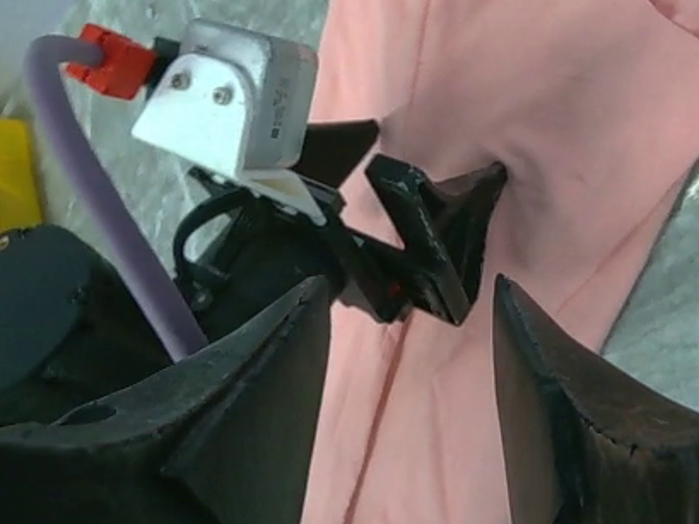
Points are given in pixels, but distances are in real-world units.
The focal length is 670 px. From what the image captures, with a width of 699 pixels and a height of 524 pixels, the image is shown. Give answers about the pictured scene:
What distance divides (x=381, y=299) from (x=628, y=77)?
151 millimetres

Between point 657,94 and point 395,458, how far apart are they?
0.876ft

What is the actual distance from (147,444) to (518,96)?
0.302 meters

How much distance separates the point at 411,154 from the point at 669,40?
157 mm

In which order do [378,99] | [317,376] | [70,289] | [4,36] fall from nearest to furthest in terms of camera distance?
[317,376] → [70,289] → [378,99] → [4,36]

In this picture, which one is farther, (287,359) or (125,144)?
(125,144)

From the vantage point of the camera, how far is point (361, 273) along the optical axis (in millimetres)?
283

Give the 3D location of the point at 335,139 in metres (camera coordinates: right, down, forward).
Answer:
(-0.007, -0.066, 0.361)

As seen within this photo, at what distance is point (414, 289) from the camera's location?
0.299m

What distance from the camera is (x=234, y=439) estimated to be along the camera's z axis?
8.7 centimetres

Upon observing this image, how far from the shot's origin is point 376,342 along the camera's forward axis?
0.425 metres

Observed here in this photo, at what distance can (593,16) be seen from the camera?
29.6 cm

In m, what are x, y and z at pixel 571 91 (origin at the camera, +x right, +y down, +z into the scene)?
(0.107, -0.082, 0.309)

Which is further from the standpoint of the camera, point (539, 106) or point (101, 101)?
point (101, 101)

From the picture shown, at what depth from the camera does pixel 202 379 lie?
0.306 ft

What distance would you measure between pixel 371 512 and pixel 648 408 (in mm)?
400

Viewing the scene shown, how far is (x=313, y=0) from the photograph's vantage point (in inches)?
16.79

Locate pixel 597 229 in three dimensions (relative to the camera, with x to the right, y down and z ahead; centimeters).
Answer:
(11.8, -1.5, 31.0)

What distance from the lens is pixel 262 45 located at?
0.206 m

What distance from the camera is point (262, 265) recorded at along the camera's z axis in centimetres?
26.6

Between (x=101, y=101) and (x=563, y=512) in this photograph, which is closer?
(x=563, y=512)

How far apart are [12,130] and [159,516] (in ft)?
2.583

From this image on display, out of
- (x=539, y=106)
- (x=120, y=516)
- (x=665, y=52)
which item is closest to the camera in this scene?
(x=120, y=516)
